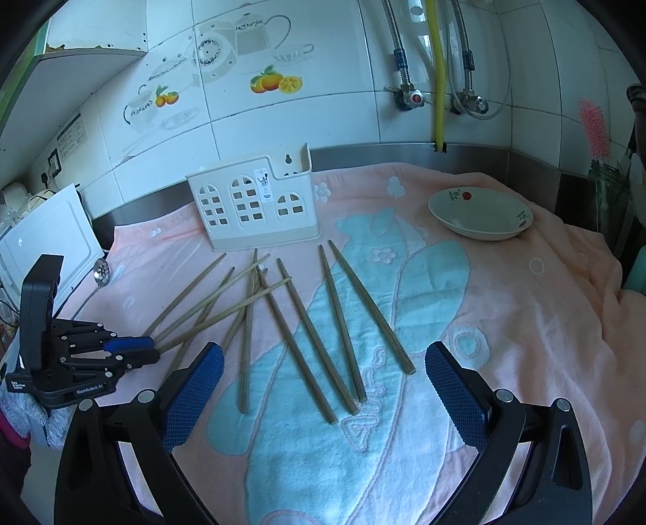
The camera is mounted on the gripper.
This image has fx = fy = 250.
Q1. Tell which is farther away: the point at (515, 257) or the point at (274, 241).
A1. the point at (274, 241)

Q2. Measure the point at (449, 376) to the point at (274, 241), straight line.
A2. 13.3 inches

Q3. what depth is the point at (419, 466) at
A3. 4.7 inches

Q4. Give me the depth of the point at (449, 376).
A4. 3.2 inches

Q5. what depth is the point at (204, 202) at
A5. 13.7 inches

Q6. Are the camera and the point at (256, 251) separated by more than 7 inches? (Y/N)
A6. Y

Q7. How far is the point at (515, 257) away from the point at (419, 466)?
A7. 11.3 inches

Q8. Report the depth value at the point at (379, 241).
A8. 13.9 inches

